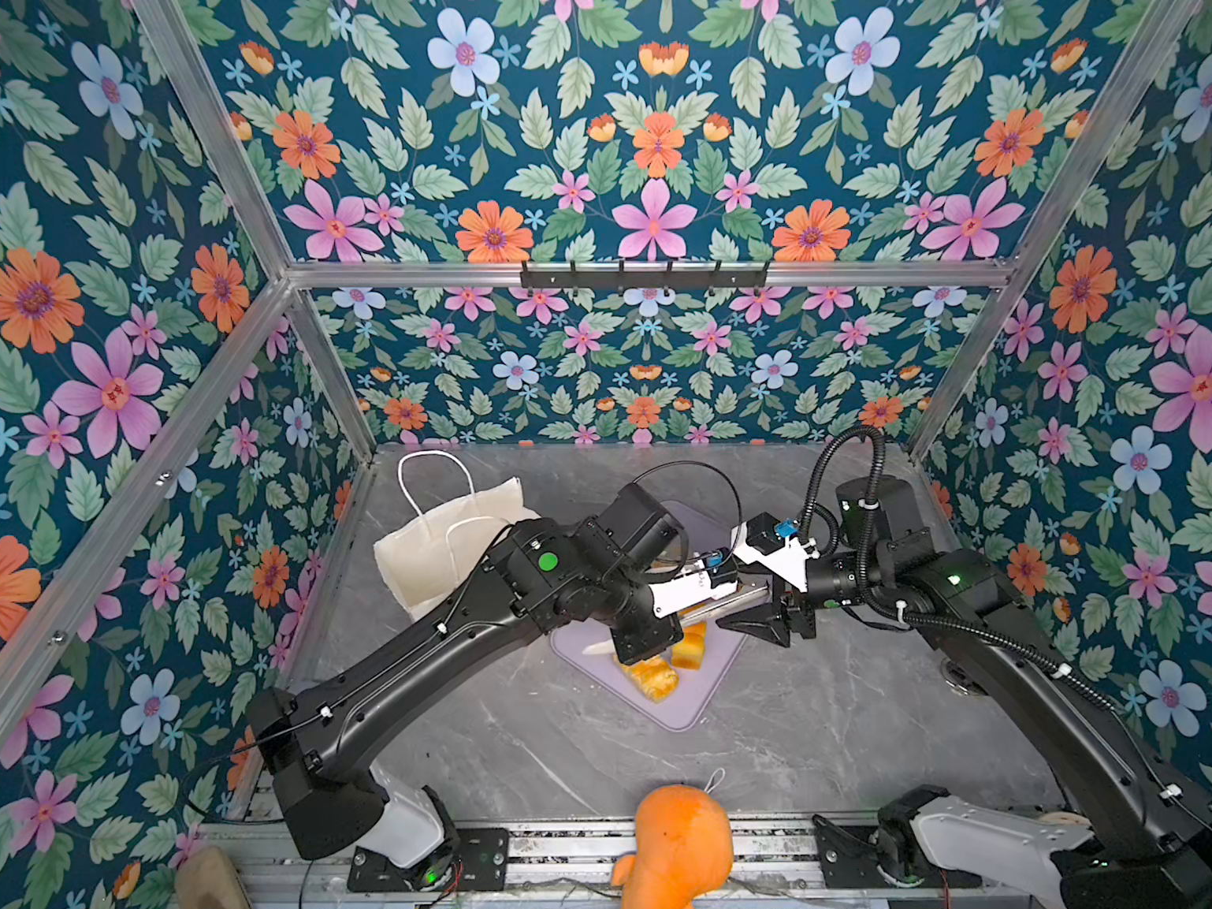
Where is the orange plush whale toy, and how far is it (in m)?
(685, 850), 0.687 m
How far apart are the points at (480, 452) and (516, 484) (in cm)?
45.6
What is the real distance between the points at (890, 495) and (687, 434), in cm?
73.4
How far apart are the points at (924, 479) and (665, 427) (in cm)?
56.9
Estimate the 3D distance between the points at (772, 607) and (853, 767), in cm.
40.9
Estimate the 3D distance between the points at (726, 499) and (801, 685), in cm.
38.5
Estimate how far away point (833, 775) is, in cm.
82.9
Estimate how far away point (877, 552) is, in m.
0.542
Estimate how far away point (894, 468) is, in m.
1.202
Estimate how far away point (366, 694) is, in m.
0.413
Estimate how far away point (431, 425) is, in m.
1.230
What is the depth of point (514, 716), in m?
0.889
